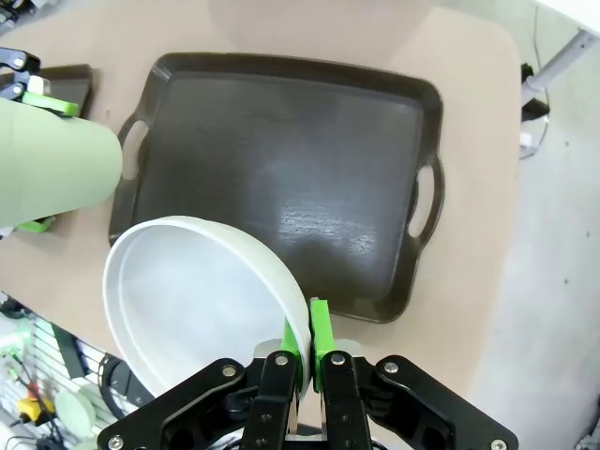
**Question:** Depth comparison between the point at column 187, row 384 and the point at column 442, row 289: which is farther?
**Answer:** The point at column 442, row 289

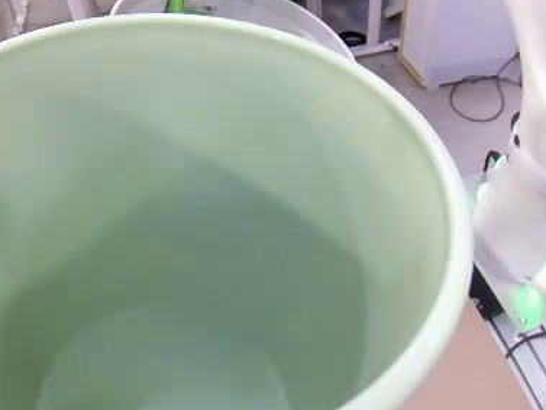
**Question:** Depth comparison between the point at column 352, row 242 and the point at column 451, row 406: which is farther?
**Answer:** The point at column 451, row 406

